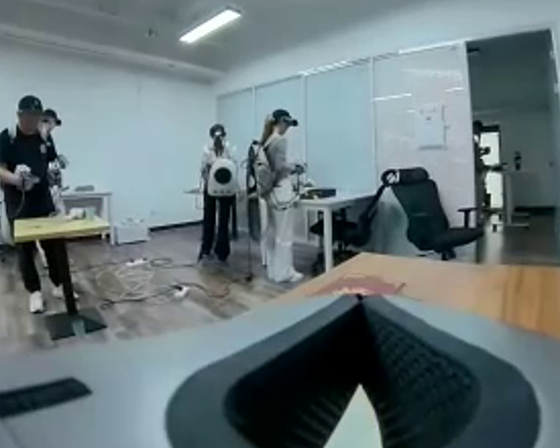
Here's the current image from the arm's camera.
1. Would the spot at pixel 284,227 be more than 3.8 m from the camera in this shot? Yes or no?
No.
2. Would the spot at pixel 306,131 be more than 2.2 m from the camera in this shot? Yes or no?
Yes.
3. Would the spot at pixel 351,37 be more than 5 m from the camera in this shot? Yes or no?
No.
